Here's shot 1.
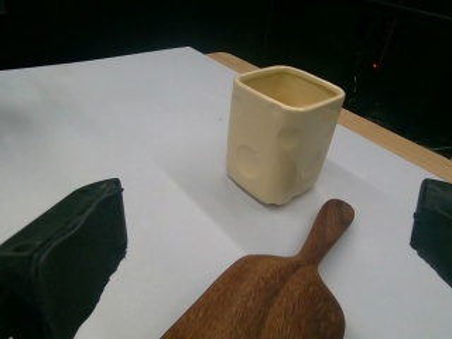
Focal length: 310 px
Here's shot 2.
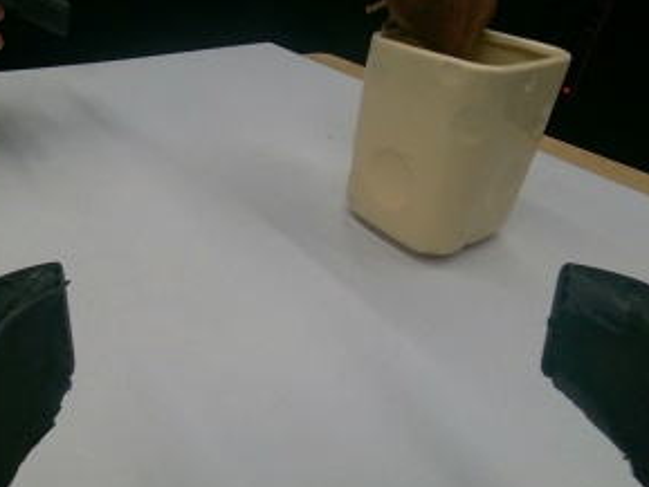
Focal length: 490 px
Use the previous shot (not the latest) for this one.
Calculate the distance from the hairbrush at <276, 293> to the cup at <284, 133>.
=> About 0.121 m
